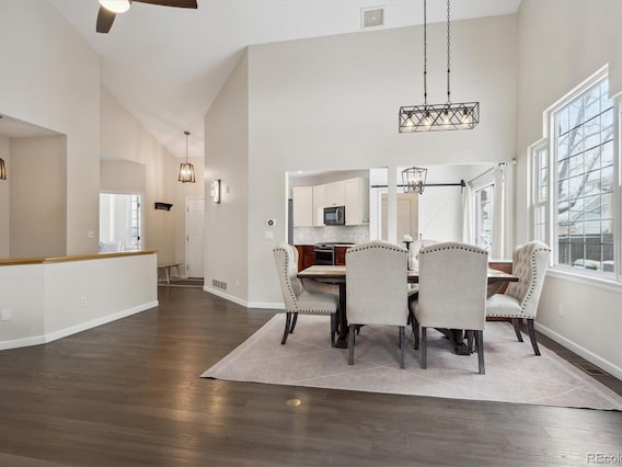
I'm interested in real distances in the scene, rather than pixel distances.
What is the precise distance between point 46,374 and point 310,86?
4649 mm

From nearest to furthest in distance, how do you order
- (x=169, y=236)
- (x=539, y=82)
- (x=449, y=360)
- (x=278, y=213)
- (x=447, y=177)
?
(x=449, y=360), (x=539, y=82), (x=278, y=213), (x=447, y=177), (x=169, y=236)

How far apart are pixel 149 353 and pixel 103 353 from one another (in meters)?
0.44

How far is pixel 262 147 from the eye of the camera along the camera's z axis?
17.1 feet

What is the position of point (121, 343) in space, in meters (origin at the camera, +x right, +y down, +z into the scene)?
(-1.97, 1.14, 3.46)

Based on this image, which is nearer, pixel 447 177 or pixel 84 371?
pixel 84 371

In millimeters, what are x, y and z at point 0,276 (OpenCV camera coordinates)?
(-3091, 430, 3310)

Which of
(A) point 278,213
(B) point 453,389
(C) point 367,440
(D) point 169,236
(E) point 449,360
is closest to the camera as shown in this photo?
(C) point 367,440

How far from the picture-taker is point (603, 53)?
285 cm

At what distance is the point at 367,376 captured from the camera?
2684 mm

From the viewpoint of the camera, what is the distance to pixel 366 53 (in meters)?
4.93

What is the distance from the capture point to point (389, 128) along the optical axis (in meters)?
4.88

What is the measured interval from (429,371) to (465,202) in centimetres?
464

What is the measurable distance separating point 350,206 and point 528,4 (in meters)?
3.62

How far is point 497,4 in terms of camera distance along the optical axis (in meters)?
4.46

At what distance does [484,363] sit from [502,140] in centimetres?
312

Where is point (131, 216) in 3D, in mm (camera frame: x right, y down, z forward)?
(-4706, -446, 8781)

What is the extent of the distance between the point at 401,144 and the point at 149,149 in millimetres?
5695

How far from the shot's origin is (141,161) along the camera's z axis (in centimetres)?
730

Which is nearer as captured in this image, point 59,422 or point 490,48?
point 59,422

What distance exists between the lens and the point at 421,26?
477cm

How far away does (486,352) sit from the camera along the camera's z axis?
10.6 ft

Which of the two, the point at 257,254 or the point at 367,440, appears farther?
the point at 257,254
